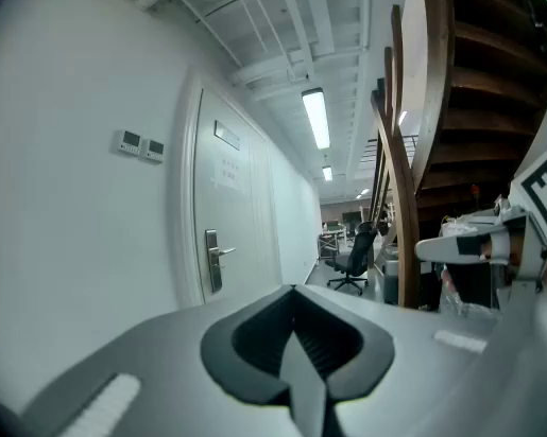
how far away is pixel column 320, row 143 from the camera in this shot
Measure in centimetres. Return JSON.
Answer: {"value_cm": 197}
Does pixel column 381, row 172 or pixel column 292, row 208 sit farther from the camera? Return JSON.
Answer: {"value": "pixel column 292, row 208"}
From where the camera sits, does pixel column 231, row 271 lie nearer than pixel column 351, row 273? Return JSON.
Answer: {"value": true}
Tell me how far into the scene pixel column 415, row 215 sits, measured from the camera. Measure in centimetres. Return JSON.
Answer: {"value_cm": 98}
Check whether the distance from the camera to pixel column 347, row 104 is below 300 cm. Return JSON.
Answer: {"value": true}
